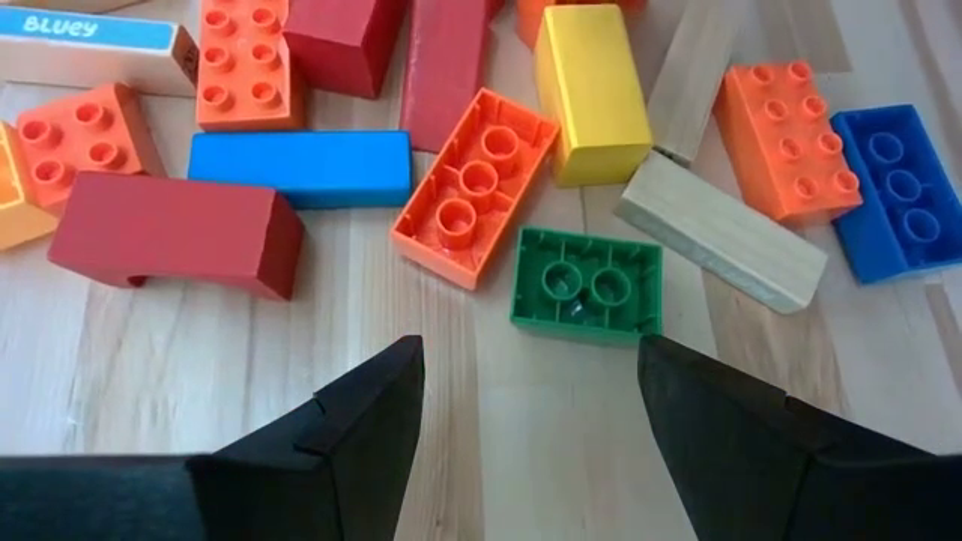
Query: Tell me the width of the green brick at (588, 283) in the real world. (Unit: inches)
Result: 1.3 in.
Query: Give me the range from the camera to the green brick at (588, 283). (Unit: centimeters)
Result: 15.9 cm.
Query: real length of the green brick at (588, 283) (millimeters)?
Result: 47 mm.
